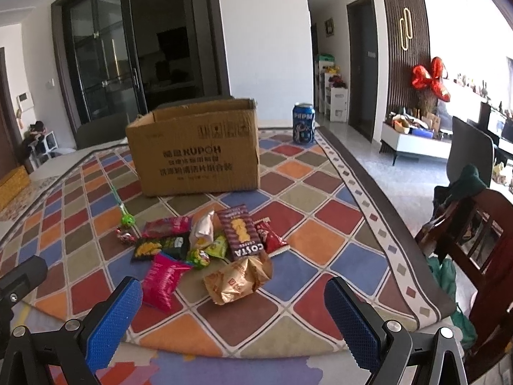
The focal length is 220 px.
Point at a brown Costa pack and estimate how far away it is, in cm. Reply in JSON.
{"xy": [241, 232], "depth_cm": 29.6}
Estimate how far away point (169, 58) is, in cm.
293.4
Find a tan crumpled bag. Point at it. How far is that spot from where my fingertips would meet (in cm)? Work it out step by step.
Where the fingertips would meet: pixel (234, 272), depth ≈ 12.9 cm
Tan crumpled bag: pixel (237, 281), depth ≈ 21.9 cm
Ahead = object depth - fingertip depth = 21.9 - 12.9 = 9.0 cm
Right of the fingertips ≈ 0.4 cm
Down from the fingertips ≈ 3.4 cm
Straight-line distance = √(ahead² + right² + down²) = √(9.0² + 0.4² + 3.4²) = 9.6 cm
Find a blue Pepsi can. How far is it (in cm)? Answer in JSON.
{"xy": [303, 127], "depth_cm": 54.5}
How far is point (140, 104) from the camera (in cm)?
158.1
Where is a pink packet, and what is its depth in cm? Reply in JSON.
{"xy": [163, 281], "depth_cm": 23.4}
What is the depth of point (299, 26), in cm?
105.8
